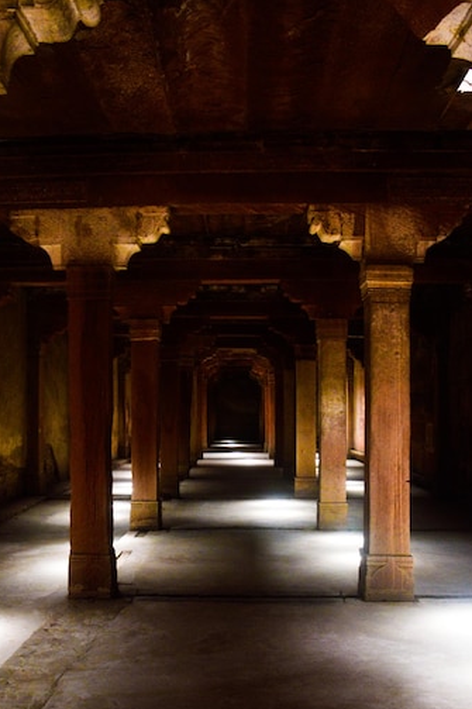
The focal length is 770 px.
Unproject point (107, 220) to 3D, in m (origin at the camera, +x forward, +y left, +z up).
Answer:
(7.59, 1.25, 1.31)

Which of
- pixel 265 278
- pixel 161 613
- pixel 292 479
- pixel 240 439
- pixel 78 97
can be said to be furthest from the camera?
pixel 240 439

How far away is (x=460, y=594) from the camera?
24.4ft

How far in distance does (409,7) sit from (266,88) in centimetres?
214

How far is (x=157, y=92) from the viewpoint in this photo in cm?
566

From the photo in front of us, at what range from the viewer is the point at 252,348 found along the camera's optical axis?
923 inches

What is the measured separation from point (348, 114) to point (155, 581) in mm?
5026

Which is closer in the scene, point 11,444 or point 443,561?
point 443,561

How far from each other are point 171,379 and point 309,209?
8582 millimetres

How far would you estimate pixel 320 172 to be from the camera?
22.9 feet

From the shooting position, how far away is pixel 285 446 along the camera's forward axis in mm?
18337

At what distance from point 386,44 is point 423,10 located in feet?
4.75

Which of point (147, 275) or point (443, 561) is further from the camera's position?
point (147, 275)

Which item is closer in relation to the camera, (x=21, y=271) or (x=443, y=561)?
(x=443, y=561)

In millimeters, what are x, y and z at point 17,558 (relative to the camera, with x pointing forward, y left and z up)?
(9487, 2691, -2518)

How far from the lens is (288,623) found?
647 centimetres

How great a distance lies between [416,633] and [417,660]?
0.67m

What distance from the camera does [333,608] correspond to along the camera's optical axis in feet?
23.0

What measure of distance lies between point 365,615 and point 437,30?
4.99m

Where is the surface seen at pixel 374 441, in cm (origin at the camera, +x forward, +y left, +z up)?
(717, -129, -82)

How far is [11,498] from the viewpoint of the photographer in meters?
15.0

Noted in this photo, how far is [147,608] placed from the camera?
7.04m

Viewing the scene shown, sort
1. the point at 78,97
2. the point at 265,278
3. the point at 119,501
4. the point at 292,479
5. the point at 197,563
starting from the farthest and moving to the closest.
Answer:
the point at 292,479 → the point at 119,501 → the point at 265,278 → the point at 197,563 → the point at 78,97
